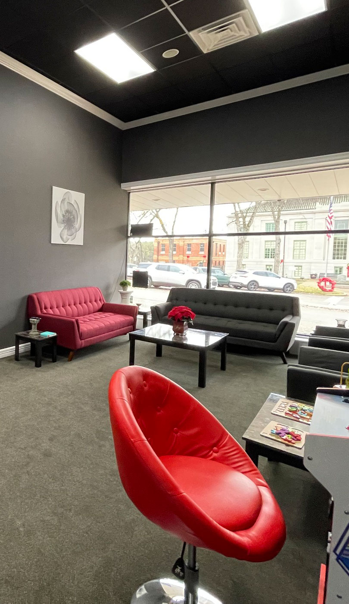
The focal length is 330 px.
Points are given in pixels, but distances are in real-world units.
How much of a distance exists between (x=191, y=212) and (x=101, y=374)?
3470 mm

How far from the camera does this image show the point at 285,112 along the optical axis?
4660 millimetres

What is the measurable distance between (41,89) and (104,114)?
1.29 metres

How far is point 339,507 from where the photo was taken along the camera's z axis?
88cm

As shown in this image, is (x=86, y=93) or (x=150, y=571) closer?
(x=150, y=571)

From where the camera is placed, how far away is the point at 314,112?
4.46 meters

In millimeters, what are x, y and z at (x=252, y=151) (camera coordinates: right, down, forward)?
(1183, -2284, 4973)

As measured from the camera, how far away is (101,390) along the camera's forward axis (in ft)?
11.0

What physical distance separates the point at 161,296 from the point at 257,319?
2136mm

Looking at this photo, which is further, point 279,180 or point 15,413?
point 279,180

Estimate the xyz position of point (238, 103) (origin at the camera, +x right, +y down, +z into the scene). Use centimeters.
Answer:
(97, -304, 501)

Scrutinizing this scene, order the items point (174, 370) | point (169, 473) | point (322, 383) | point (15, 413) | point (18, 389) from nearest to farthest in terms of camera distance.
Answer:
point (169, 473), point (322, 383), point (15, 413), point (18, 389), point (174, 370)

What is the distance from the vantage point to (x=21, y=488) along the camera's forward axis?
1904mm

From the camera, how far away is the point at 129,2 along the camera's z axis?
3150 millimetres

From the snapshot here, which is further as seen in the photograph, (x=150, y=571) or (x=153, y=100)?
(x=153, y=100)

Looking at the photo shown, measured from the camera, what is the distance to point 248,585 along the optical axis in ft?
4.48

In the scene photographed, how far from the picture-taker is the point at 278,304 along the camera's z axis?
502 centimetres

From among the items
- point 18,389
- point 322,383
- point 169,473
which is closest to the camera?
point 169,473

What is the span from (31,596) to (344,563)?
1193 mm

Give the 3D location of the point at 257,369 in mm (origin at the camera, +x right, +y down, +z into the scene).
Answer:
(1061, 872, 4203)

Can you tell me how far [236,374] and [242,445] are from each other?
1.64 metres

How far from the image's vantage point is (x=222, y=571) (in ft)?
4.68

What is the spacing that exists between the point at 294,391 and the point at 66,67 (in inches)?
187
